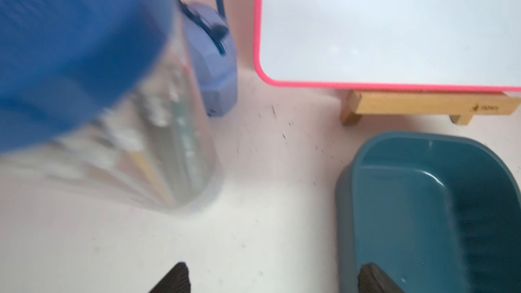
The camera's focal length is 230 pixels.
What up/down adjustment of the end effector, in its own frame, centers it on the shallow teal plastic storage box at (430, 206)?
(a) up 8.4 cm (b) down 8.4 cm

(b)

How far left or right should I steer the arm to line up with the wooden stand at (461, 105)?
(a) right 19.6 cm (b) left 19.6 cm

(a)

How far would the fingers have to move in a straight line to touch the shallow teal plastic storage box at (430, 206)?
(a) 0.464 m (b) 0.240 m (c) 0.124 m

(b)

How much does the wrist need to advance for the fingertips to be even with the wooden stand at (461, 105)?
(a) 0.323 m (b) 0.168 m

(b)

